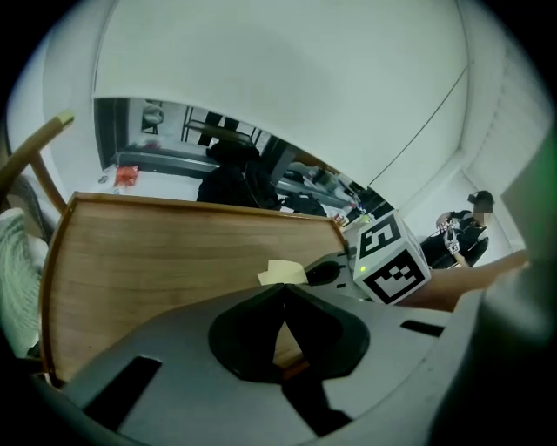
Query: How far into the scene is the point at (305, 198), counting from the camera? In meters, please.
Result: 0.918
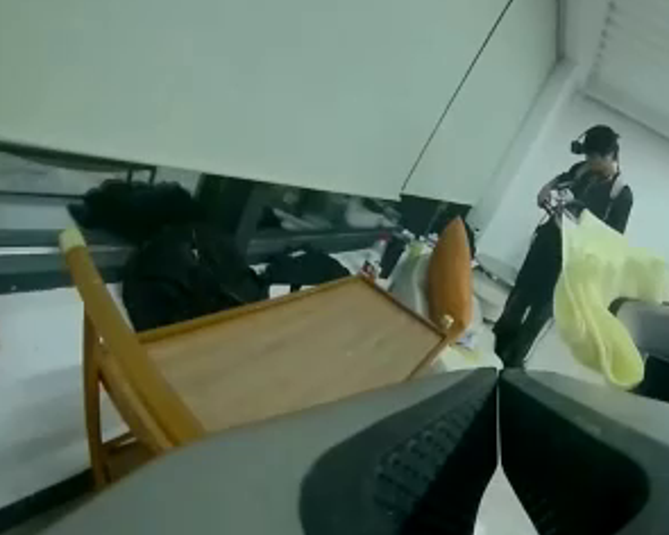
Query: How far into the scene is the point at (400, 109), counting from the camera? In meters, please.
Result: 1.254
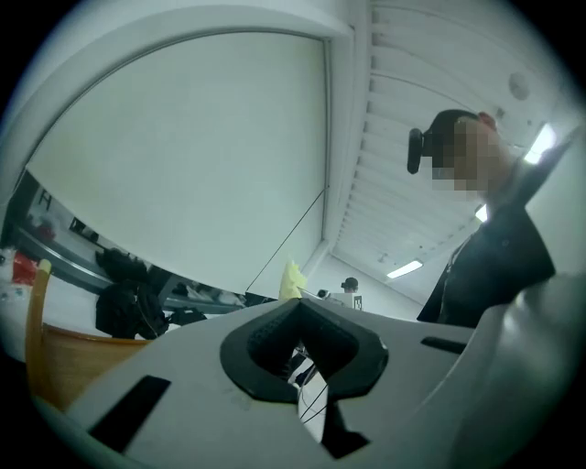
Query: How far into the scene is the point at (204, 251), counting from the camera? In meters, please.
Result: 0.740
